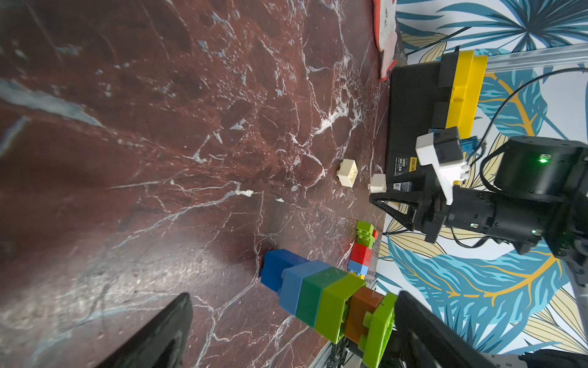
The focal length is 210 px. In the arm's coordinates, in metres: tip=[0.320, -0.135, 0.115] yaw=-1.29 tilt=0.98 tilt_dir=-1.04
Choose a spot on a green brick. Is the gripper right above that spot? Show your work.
Green brick: at (317, 281)
Spot straight below the gripper: (182, 237)
Error right in the picture ≈ 0.070 m
Error up in the picture ≈ -0.047 m
Picture right, in the arm's axes = (cos(yaw), sin(yaw)) = (cos(-1.29), sin(-1.29)) = (0.277, -0.961)
Picture up, in the arm's axes = (-sin(yaw), cos(yaw)) = (0.961, 0.277)
Move = error right · picture right + error up · picture up = 0.070 · (0.277, -0.961) + (-0.047) · (0.961, 0.277) = (-0.026, -0.080) m
Goal = tip + move = (0.320, -0.135) + (-0.026, -0.080) = (0.294, -0.215) m
Distance to move = √((-0.026)² + (-0.080)²) = 0.084 m
Lined up (within 0.02 m)? 0.084 ≥ 0.02, so no
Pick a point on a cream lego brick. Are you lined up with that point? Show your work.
Cream lego brick: at (348, 169)
Spot straight below the gripper: (182, 237)
Error right in the picture ≈ 0.261 m
Error up in the picture ≈ 0.007 m
Picture right, in the arm's axes = (cos(yaw), sin(yaw)) = (cos(-1.29), sin(-1.29)) = (0.277, -0.961)
Picture up, in the arm's axes = (-sin(yaw), cos(yaw)) = (0.961, 0.277)
Move = error right · picture right + error up · picture up = 0.261 · (0.277, -0.961) + 0.007 · (0.961, 0.277) = (0.079, -0.249) m
Goal = tip + move = (0.320, -0.135) + (0.079, -0.249) = (0.399, -0.384) m
Distance to move = √(0.079² + (-0.249)²) = 0.261 m
Lined up (within 0.02 m)? 0.261 ≥ 0.02, so no
